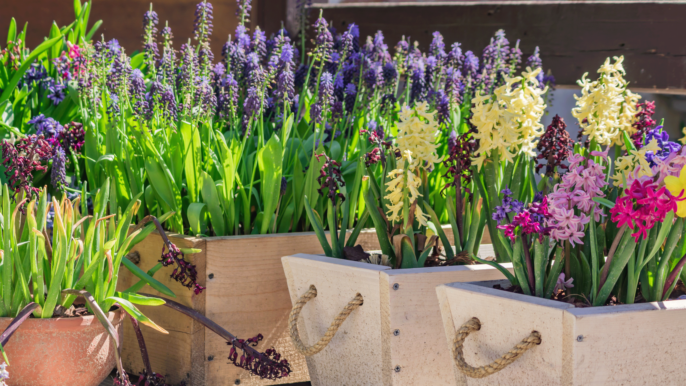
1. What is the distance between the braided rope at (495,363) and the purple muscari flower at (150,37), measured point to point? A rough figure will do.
The Euclidean distance from the braided rope at (495,363) to the purple muscari flower at (150,37) measures 0.8 metres.
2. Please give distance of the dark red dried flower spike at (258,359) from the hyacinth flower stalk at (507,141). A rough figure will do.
The dark red dried flower spike at (258,359) and the hyacinth flower stalk at (507,141) sit about 0.5 metres from each other.
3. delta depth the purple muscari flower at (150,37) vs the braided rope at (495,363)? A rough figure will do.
Measured from the camera, the purple muscari flower at (150,37) sits behind the braided rope at (495,363) by 0.5 metres.
